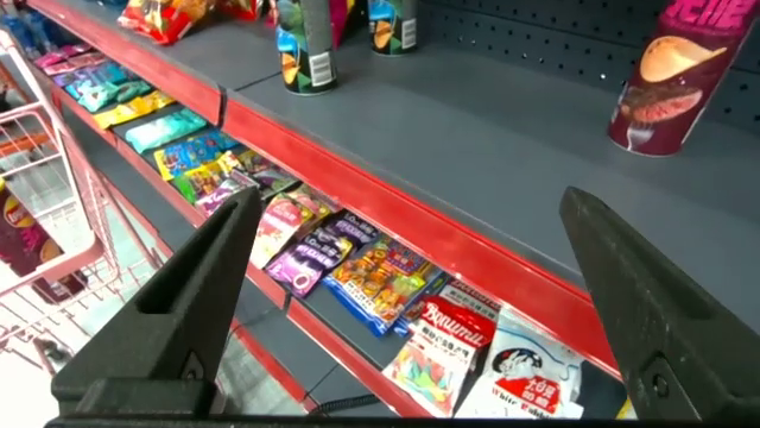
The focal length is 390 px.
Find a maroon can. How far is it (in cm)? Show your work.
Position in the image: (659, 83)
Opposite edges: (645, 48), (716, 88)
Apparent span = sqrt((716 - 645)^2 + (88 - 48)^2) = 81 px
True span ≈ 6.0 cm
Distance = focal length * true span / apparent span = 390 * 6.0 / 81 = 28.9 cm
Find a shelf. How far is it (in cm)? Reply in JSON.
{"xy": [475, 143], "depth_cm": 36.6}
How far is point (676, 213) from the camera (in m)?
0.297
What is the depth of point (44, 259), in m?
0.582
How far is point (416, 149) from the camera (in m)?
0.355
